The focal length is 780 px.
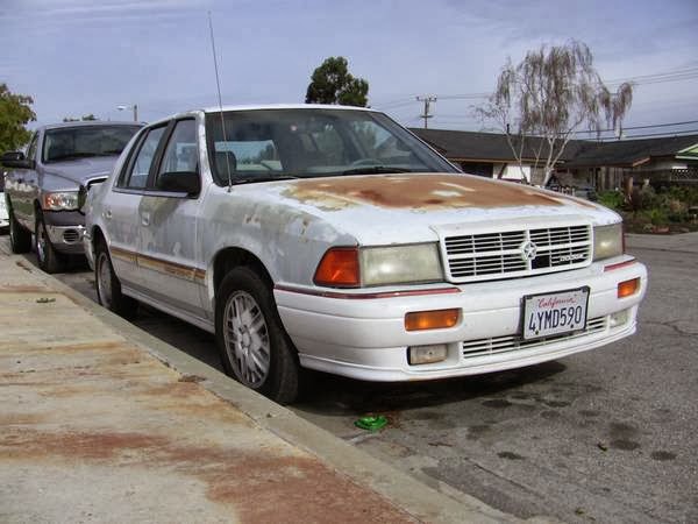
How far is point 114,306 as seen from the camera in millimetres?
6211

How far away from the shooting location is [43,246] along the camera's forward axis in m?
9.07

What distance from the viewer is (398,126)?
5.39 m

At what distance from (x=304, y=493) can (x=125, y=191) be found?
12.2 feet

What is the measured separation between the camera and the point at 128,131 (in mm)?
9859

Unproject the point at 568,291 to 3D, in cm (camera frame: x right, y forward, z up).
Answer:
(103, 366, -14)

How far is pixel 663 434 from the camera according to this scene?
354 cm

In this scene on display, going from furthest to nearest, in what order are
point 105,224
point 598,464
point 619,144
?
point 619,144 > point 105,224 > point 598,464

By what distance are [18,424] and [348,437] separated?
1428 millimetres

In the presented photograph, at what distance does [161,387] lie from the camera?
378 centimetres

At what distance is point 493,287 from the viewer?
3514mm

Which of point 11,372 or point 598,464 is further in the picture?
point 11,372

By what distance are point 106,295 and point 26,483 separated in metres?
3.90

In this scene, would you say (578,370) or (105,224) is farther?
(105,224)

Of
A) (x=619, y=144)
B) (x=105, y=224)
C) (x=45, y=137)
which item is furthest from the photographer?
(x=619, y=144)

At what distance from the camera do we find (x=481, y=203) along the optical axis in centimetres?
380

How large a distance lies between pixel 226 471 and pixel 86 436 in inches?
28.0

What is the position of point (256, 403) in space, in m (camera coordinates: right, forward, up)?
(-0.42, 3.52, -0.64)

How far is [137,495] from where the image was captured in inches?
99.7

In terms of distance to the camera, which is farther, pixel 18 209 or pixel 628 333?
pixel 18 209

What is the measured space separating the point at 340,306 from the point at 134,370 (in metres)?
1.36

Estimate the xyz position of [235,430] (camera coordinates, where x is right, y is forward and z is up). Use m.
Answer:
(-0.46, 3.15, -0.68)

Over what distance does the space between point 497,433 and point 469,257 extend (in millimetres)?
824
